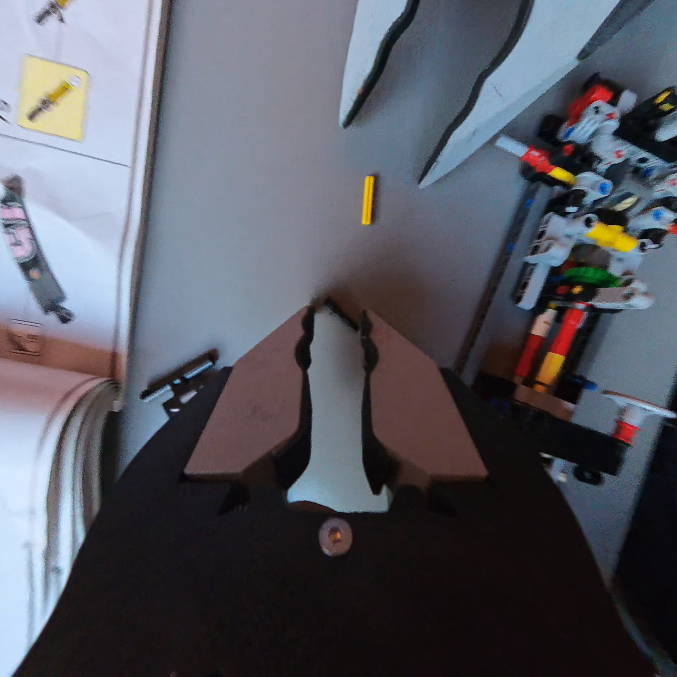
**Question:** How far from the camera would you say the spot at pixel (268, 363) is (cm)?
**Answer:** 9.6

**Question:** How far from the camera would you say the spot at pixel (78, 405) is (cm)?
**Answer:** 12.2

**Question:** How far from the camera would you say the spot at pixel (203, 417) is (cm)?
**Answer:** 7.7

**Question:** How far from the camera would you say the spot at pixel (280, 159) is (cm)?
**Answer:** 14.3

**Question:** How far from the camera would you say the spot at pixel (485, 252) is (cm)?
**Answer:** 16.0

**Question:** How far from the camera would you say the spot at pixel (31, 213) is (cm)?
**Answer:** 13.1

